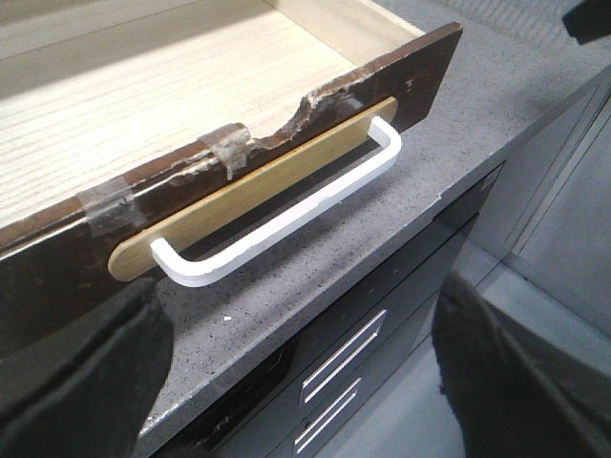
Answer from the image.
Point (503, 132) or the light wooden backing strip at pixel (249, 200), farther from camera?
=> point (503, 132)
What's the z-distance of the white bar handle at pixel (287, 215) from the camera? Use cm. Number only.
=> 24.2
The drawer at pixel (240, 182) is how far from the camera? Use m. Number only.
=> 0.240
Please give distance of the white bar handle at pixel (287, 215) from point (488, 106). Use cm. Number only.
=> 40.2
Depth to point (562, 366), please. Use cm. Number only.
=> 7.4
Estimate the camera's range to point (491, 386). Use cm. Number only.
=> 8.7
